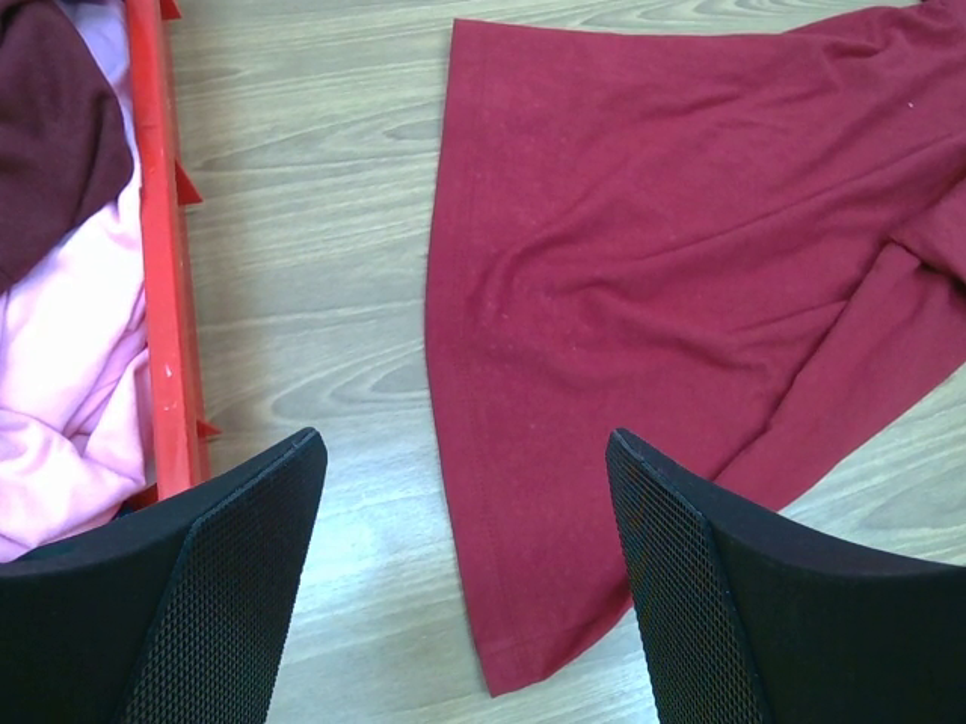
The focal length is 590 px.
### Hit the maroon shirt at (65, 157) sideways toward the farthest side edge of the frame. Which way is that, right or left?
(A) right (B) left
A

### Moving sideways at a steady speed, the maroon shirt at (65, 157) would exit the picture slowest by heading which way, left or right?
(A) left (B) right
B

